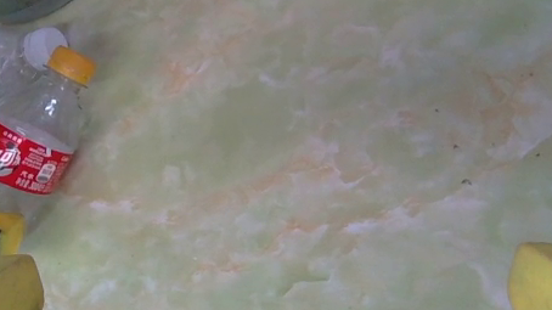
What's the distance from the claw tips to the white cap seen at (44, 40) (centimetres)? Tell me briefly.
About 33 cm from the white cap seen at (44, 40).
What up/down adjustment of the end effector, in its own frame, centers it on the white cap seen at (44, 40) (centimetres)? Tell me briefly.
The gripper should go 5 cm down.
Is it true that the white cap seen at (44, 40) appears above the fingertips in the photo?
Yes.
